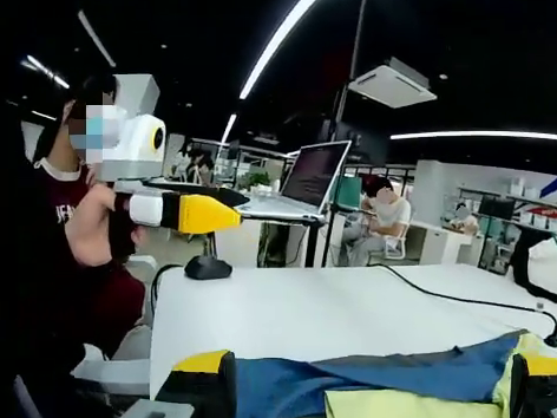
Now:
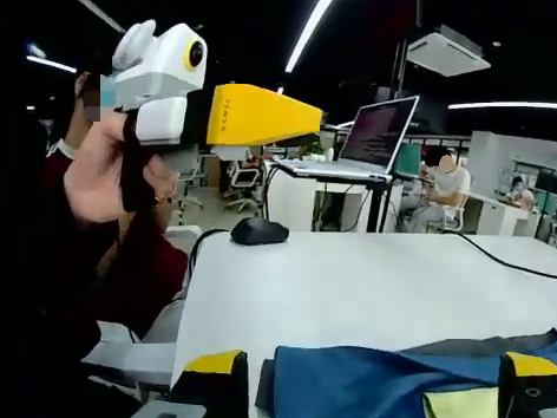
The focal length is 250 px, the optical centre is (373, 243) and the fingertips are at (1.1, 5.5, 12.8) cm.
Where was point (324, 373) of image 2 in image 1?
[252, 375]
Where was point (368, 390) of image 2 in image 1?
[283, 387]
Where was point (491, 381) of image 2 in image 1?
[385, 385]
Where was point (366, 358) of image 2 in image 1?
[285, 366]
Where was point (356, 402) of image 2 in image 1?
[275, 394]
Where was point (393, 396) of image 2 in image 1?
[301, 391]
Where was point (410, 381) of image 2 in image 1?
[315, 382]
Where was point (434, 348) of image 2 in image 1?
[341, 361]
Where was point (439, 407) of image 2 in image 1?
[334, 401]
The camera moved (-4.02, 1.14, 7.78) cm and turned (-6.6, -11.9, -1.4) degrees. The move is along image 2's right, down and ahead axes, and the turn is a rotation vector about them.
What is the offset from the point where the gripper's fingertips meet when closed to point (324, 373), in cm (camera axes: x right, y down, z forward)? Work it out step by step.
In image 1: (252, 375)
Lens distortion: too large to triangulate
Estimated depth ~ 15.4 cm
Right of the camera ~ -3.4 cm
Down from the camera ~ 9.0 cm
From the fingertips = (right, down, depth) - fingertips = (-3.4, 9.0, 15.4) - (1.1, 5.5, 12.8) = (-4.5, 3.5, 2.6) cm
Between the fingers? no
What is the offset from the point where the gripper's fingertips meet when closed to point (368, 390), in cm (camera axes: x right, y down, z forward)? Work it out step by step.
In image 1: (283, 387)
Lens distortion: too large to triangulate
Estimated depth ~ 14.8 cm
Right of the camera ~ -0.3 cm
Down from the camera ~ 9.9 cm
From the fingertips = (right, down, depth) - fingertips = (-0.3, 9.9, 14.8) - (1.1, 5.5, 12.8) = (-1.4, 4.4, 2.0) cm
Between the fingers? no
